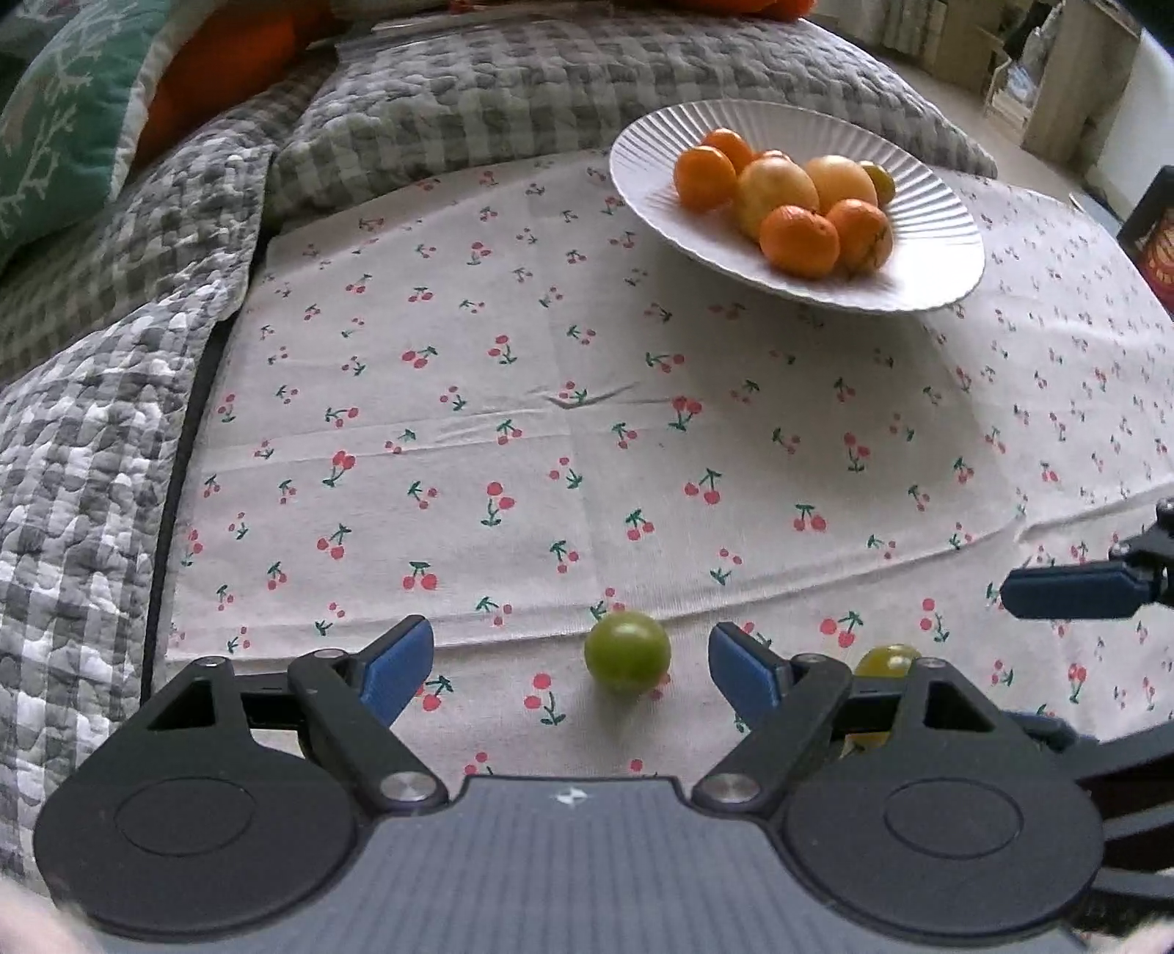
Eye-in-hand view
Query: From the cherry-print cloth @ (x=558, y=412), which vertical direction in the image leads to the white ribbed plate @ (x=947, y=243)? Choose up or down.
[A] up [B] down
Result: [A]
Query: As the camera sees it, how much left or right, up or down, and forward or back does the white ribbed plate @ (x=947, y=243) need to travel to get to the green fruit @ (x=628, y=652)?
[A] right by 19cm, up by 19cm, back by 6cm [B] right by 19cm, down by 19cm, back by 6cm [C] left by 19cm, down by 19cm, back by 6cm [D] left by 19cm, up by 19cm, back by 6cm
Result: [C]
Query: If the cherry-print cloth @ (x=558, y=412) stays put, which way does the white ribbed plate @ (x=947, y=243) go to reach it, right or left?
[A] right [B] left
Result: [B]
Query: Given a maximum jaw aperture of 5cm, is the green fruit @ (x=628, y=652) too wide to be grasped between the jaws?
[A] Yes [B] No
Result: [B]
